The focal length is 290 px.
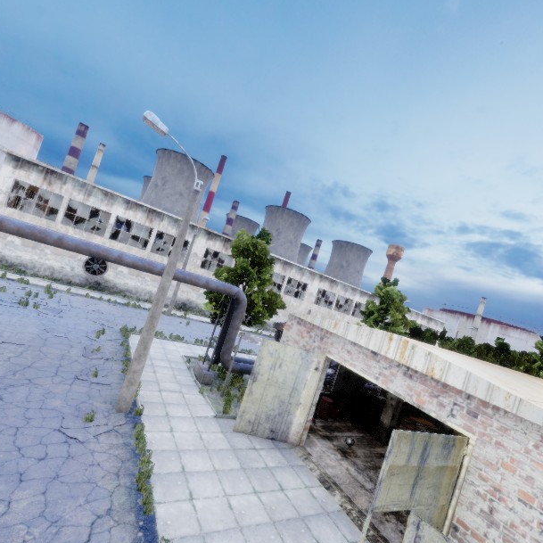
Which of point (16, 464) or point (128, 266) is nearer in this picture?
point (16, 464)

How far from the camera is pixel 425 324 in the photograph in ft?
186

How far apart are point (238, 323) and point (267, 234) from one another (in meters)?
6.09

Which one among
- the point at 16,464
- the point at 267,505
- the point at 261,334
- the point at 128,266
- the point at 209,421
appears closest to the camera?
the point at 16,464

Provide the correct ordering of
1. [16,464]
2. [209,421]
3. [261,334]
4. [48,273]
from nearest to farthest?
[16,464] → [209,421] → [48,273] → [261,334]

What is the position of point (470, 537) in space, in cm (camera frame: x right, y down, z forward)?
(458, 613, 645)

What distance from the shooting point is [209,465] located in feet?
29.4

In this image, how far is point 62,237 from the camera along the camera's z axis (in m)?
11.5

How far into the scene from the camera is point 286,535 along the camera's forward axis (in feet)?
23.9

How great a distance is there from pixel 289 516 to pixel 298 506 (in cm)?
58

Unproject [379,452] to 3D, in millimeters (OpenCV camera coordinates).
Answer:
(5139, 8642, 13418)

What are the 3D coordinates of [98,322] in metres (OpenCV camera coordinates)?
(-11.82, 3.53, 19.49)

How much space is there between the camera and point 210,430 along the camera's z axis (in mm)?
10951

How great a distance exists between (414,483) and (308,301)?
35.7 metres

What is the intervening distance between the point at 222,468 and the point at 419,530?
564cm

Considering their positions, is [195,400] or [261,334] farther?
[261,334]

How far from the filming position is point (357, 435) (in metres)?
14.5

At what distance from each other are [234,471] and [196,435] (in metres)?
2.04

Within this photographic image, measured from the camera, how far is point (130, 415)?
402 inches

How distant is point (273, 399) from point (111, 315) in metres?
16.7

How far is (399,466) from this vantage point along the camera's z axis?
608 centimetres

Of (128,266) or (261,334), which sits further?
(261,334)

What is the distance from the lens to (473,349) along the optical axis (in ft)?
106
